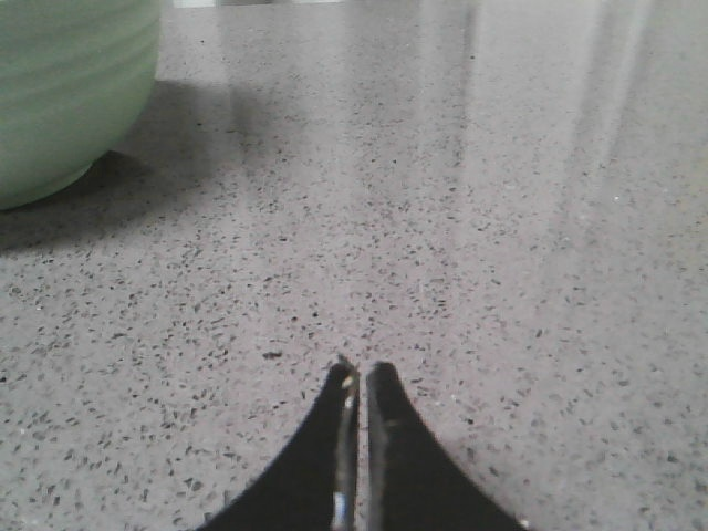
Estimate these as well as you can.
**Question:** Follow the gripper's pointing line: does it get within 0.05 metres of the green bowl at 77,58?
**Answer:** No

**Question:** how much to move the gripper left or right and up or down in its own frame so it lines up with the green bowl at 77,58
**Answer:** Left: 0.103 metres, up: 0.068 metres

